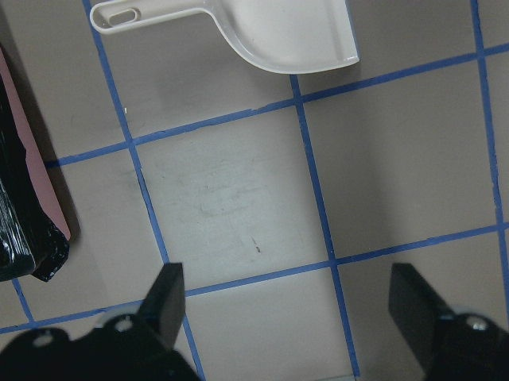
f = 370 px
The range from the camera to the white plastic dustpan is 47 cm.
